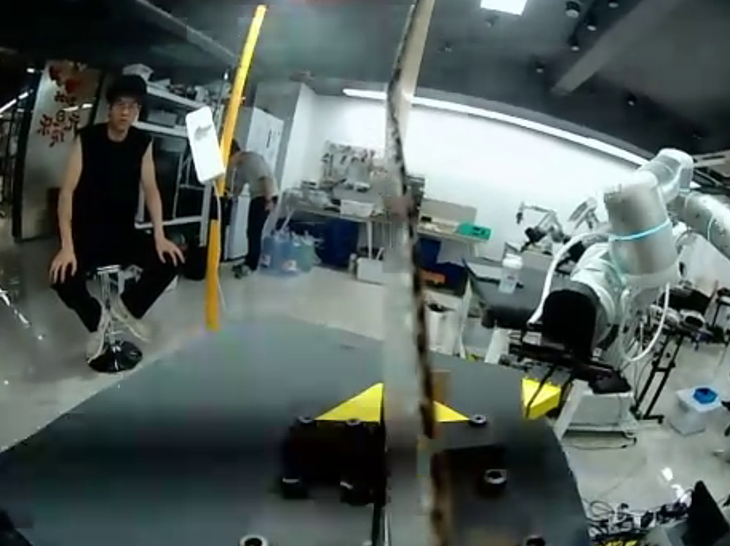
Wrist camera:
1. What is the true 3D distance from the surface at (192, 74) to the surface at (248, 308)?
~3.57 m
2. From the camera's point of view, is the surface at (187, 179) or the surface at (293, 337) farther away?
the surface at (187, 179)
3. How far does the surface at (550, 150) lie from the point of view of this shot?
~4.25 m
4. How far would I have to move to get from the surface at (293, 337) to the surface at (187, 179) in a straight line?
~3.38 m
5. Quick one: depth of the surface at (115, 364)?
~1.51 m
6. Camera-to-surface at (182, 37) range?
~2.94 m
7. Camera distance of the surface at (192, 74)?
~3.71 m
